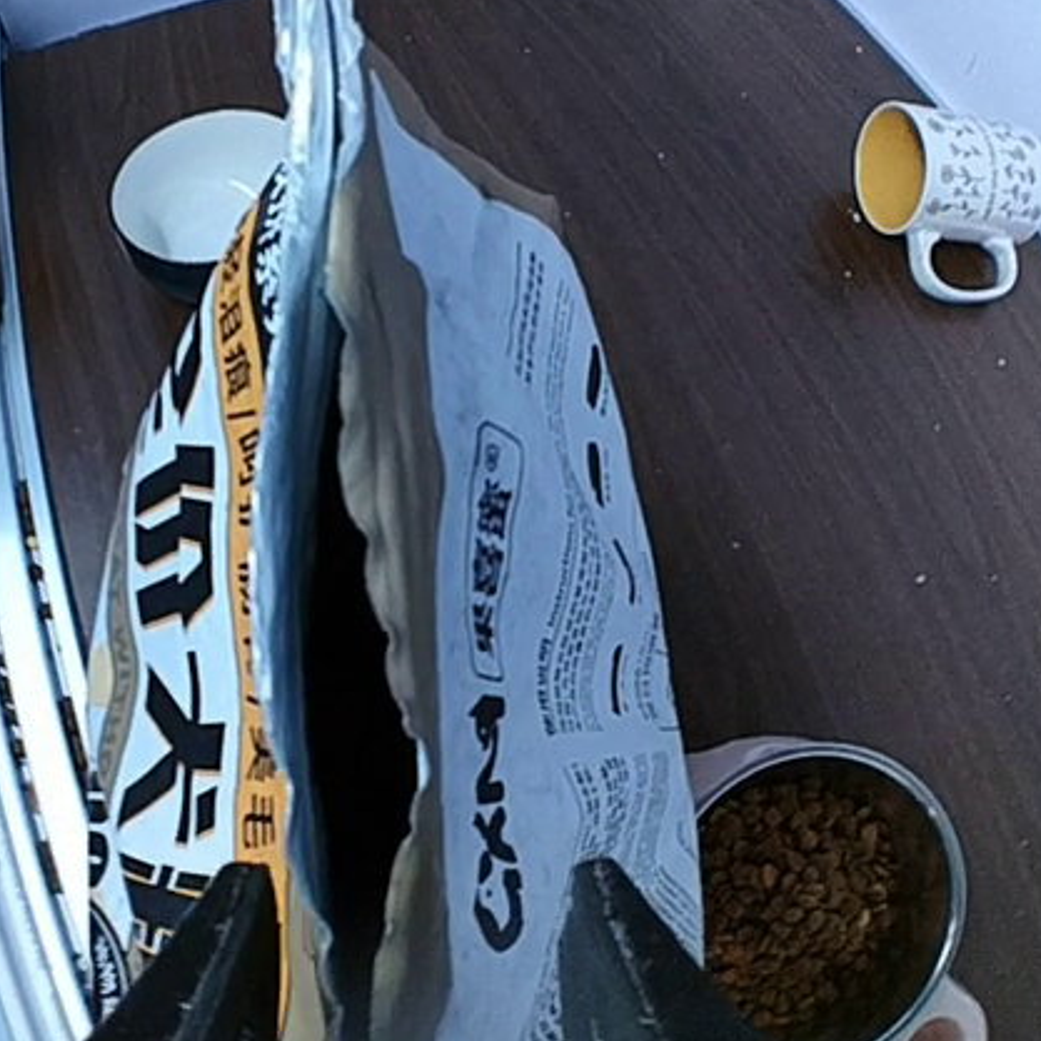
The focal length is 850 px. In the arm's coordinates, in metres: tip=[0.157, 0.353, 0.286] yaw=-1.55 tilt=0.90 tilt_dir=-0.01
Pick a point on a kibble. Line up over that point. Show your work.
Kibble: pixel (802, 869)
Going straight down, the gripper lands at: (398, 868)
Offset right in the picture ~ 0.157 m
Offset up in the picture ~ -0.014 m
Picture right, in the arm's axes = (cos(yaw), sin(yaw)) = (cos(-1.55), sin(-1.55)) = (0.021, -1.000)
Picture up, in the arm's axes = (-sin(yaw), cos(yaw)) = (1.000, 0.021)
Move = offset right * picture right + offset up * picture up = 0.157 * (0.021, -1.000) + (-0.014) * (1.000, 0.021) = (-0.011, -0.157) m
Target = tip + move = (0.157, 0.353) + (-0.011, -0.157) = (0.146, 0.196) m
Length of the move = sqrt((-0.011)**2 + (-0.157)**2) = 0.157 m
Lined up before moving (within 0.02 m)? 0.157 >= 0.02, so no
